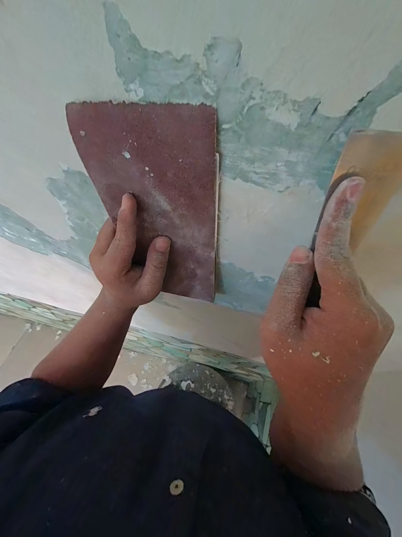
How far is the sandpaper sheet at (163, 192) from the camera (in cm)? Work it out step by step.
Endpoints: (166, 104), (167, 293)
True span ≈ 19.4 cm
Span in the image = √((167 − 166)² + (293 − 104)²) = 189 px
Focal length ≈ 220 px
Distance from the camera = focal length × true span / span in the image = 220 × 19.4 / 189 = 22.6 cm
